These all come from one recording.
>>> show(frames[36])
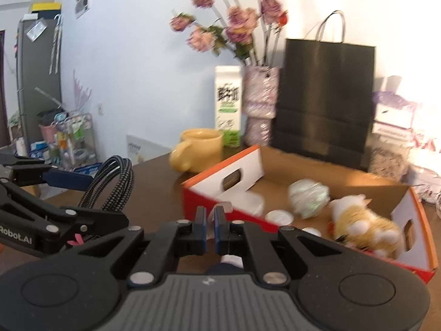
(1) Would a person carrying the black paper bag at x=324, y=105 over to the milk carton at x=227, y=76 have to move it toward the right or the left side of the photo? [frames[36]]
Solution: left
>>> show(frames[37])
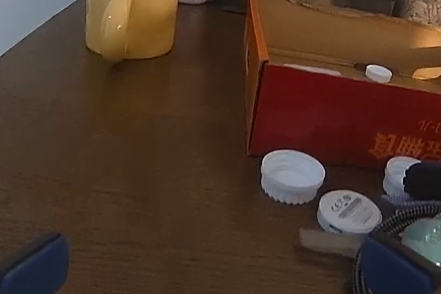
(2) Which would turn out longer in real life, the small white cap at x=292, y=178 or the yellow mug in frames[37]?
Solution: the yellow mug
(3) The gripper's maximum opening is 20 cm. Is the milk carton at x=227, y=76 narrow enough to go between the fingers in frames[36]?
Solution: yes
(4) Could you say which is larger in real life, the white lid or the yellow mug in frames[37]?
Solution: the yellow mug
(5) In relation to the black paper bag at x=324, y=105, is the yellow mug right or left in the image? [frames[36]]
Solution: left
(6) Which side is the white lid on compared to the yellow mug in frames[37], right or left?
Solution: right
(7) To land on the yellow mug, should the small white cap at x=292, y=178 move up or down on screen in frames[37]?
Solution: up
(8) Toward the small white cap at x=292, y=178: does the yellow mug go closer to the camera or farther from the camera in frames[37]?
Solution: closer
